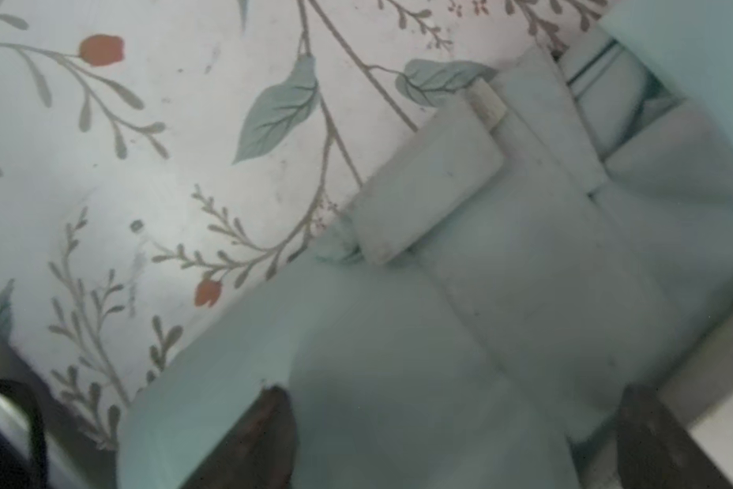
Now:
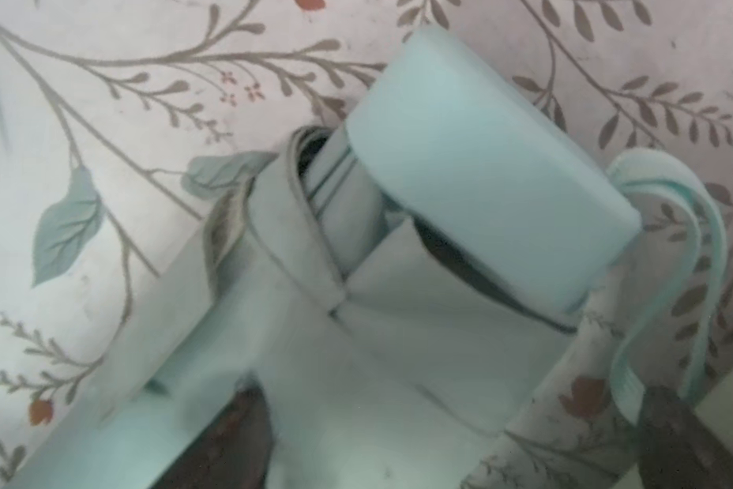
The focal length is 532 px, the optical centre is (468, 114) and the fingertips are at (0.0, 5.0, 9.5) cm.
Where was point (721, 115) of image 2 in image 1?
out of view
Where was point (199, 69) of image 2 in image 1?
out of view
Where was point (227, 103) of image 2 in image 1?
[453, 13]
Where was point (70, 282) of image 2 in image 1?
[269, 164]
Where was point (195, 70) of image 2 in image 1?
out of view
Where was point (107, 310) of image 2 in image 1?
[298, 196]
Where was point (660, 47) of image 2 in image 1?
out of view
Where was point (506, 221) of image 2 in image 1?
out of view
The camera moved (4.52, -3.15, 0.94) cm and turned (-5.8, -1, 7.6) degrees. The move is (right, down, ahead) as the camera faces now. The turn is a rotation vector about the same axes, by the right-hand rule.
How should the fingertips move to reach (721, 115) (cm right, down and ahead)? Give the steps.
In image 1: out of view, so can't triangulate
Estimated depth ≈ 10.9 cm
Right of the camera = (x - centre x) × depth / focal length = (721 - 468) × 10.9 / 532 = 5.2 cm
Down from the camera = (y - centre y) × depth / focal length = (115 - 114) × 10.9 / 532 = 0.0 cm
From the fingertips = (right, down, depth) - fingertips = (5.2, 0.0, 10.9) - (0.0, 5.0, 9.5) = (5.2, -5.0, 1.4) cm
If I closed now, would that point be between the fingertips? no
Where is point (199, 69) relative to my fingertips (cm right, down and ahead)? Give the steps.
In image 1: out of view, so can't triangulate
Estimated depth ≈ 10.9 cm
Right of the camera = (x - centre x) × depth / focal length = (199 - 468) × 10.9 / 532 = -5.5 cm
Down from the camera = (y - centre y) × depth / focal length = (69 - 114) × 10.9 / 532 = -0.9 cm
From the fingertips = (right, down, depth) - fingertips = (-5.5, -0.9, 10.9) - (0.0, 5.0, 9.5) = (-5.5, -5.9, 1.4) cm
If I closed now, would that point be between the fingertips? no
